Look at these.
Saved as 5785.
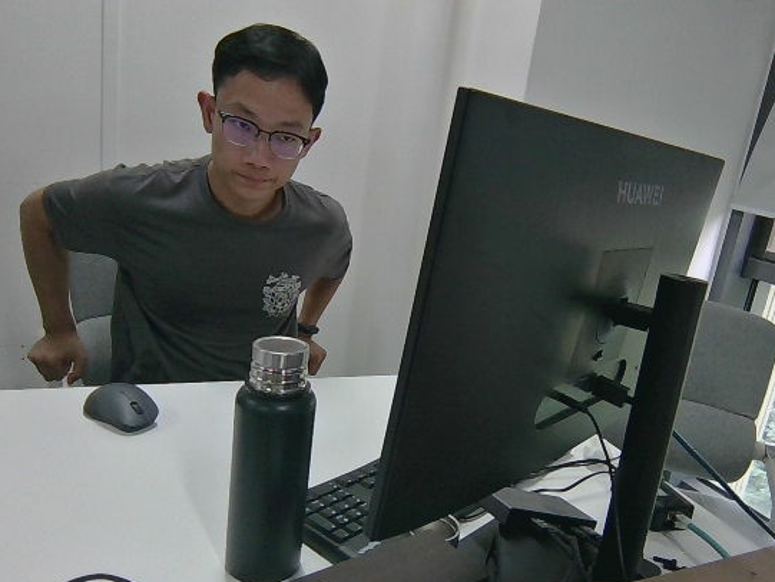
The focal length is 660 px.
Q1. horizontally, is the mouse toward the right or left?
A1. left

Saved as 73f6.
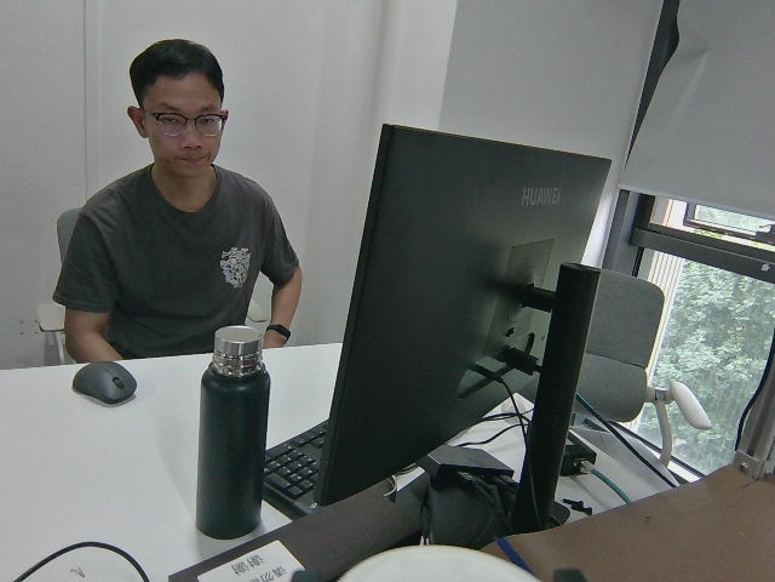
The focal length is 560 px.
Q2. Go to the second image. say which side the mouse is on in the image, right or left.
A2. left

